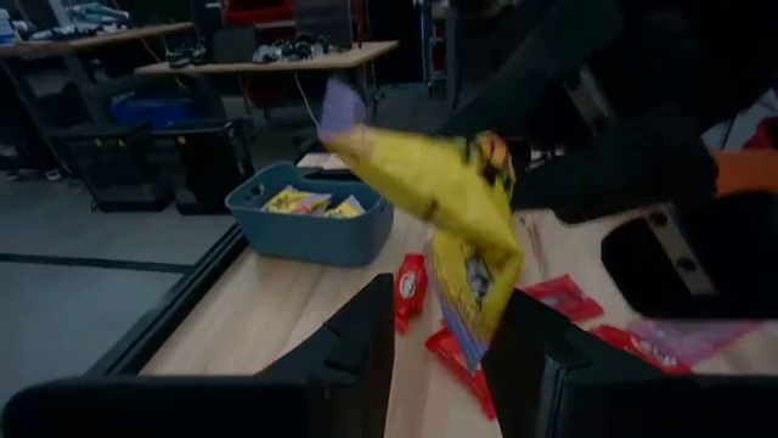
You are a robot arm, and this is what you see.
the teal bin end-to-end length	21 cm
